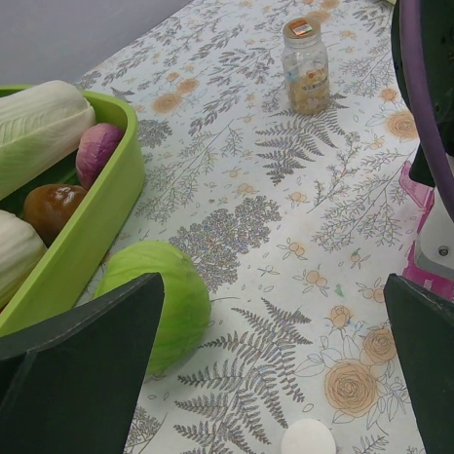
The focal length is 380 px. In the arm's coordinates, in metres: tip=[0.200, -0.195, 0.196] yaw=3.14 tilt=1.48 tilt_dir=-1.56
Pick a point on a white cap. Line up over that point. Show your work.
White cap: at (308, 445)
Spot straight below the gripper: (307, 389)
Error right in the picture ≈ -0.001 m
Error up in the picture ≈ -0.039 m
Picture right, in the arm's axes = (cos(yaw), sin(yaw)) = (cos(3.14), sin(3.14)) = (-1.000, 0.002)
Picture up, in the arm's axes = (-sin(yaw), cos(yaw)) = (-0.002, -1.000)
Move = error right × picture right + error up × picture up = -0.001 × (-1.000, 0.002) + (-0.039) × (-0.002, -1.000) = (0.001, 0.039) m
New position = tip + move = (0.200, -0.195) + (0.001, 0.039) = (0.201, -0.156) m
Length of the move = √(0.001² + 0.039²) = 0.039 m
Lined up already (within 0.02 m)? 0.039 ≥ 0.02, so no
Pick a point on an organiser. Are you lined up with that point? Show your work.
Organiser: at (420, 200)
Spot straight below the gripper: (307, 389)
Error right in the picture ≈ 0.115 m
Error up in the picture ≈ 0.165 m
Picture right, in the arm's axes = (cos(yaw), sin(yaw)) = (cos(3.14), sin(3.14)) = (-1.000, 0.002)
Picture up, in the arm's axes = (-sin(yaw), cos(yaw)) = (-0.002, -1.000)
Move = error right × picture right + error up × picture up = 0.115 × (-1.000, 0.002) + 0.165 × (-0.002, -1.000) = (-0.115, -0.165) m
New position = tip + move = (0.200, -0.195) + (-0.115, -0.165) = (0.085, -0.360) m
Length of the move = √((-0.115)² + (-0.165)²) = 0.201 m
Lined up (within 0.02 m)? 0.201 ≥ 0.02, so no
